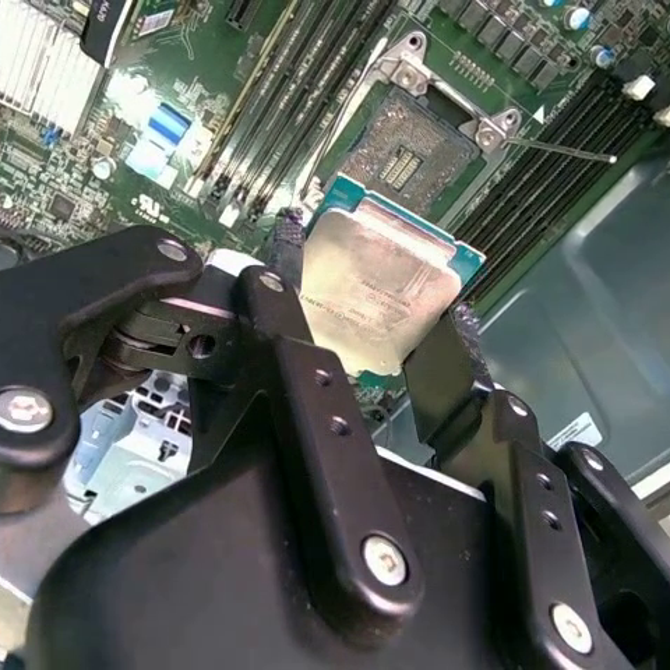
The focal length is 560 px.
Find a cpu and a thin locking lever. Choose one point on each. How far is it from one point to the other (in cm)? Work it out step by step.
Cpu: pixel (381, 288), depth ≈ 14.4 cm
Thin locking lever: pixel (563, 148), depth ≈ 25.6 cm
Difference in the image plane ≈ 12.2 cm
Depth difference = 25.6 − 14.4 = 11.2 cm
Distance = √(difference in the image plane² + depth difference²) = √(12.2² + 11.2²) = 16.6 cm
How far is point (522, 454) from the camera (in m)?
0.099
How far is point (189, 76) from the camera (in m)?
0.247
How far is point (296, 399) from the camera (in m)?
0.079
